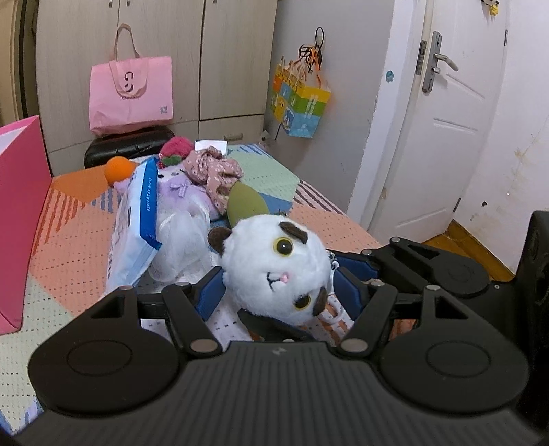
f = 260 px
Operator: camera to pixel (447, 239) distance pls
Robot: 1384 mm
Operator: Tell me how far into the scene the bedspread at (72, 254) sits, measured from the camera.
Robot: 196 mm
Operator: how far away is the bedspread at (72, 254) from pixel (285, 258)
Robot: 221 mm
